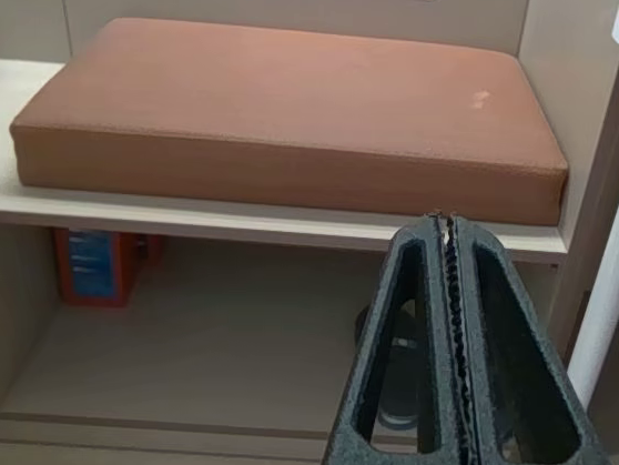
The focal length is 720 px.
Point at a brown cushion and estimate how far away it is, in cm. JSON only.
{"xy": [205, 111], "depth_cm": 92.4}
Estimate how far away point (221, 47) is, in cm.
112.0
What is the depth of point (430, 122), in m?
0.964
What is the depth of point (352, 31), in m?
1.233
